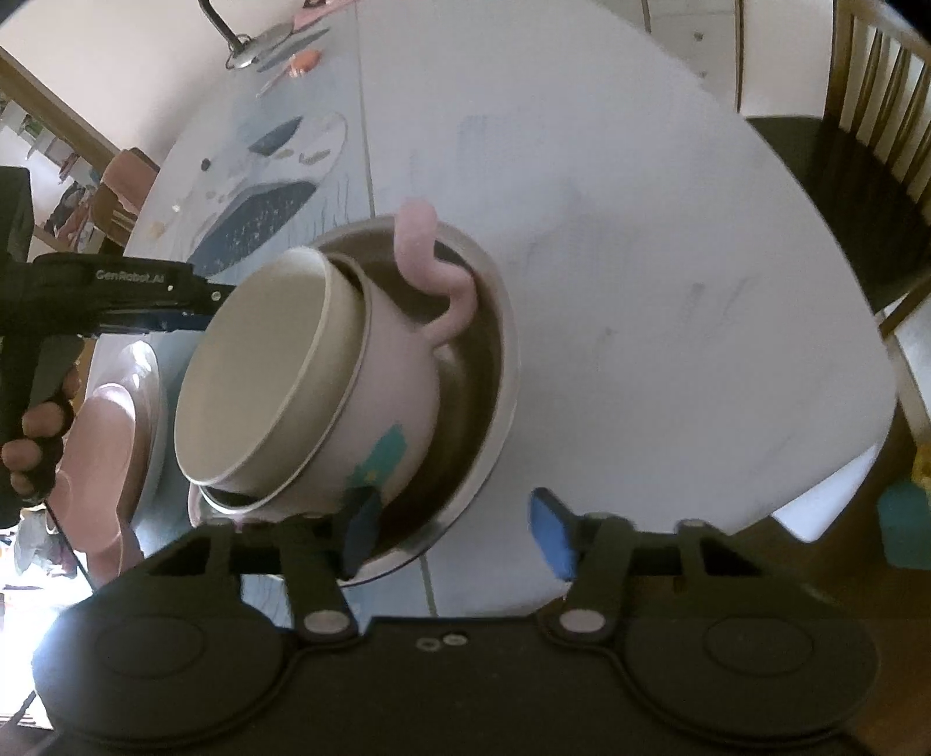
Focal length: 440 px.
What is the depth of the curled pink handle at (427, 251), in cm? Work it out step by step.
Real size ≈ 5.7 cm
Edge pixels: (409, 200), (458, 335)
Apparent size = sqrt((458 - 409)^2 + (335 - 200)^2) = 144 px
Depth = focal length * real size / apparent size = 440 * 5.7 / 144 = 17.4 cm
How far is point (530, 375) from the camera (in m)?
0.220
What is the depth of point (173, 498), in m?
0.292
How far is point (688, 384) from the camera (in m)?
0.188
